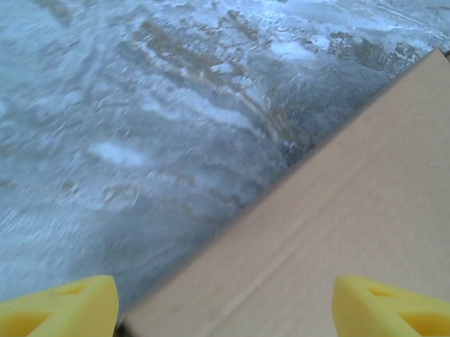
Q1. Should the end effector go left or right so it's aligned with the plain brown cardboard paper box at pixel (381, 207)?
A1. right

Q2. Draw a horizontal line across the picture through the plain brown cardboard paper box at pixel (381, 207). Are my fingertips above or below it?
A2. below

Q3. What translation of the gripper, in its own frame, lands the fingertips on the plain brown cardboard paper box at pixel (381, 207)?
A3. 8.8 cm right, 2.3 cm down and 8.6 cm forward

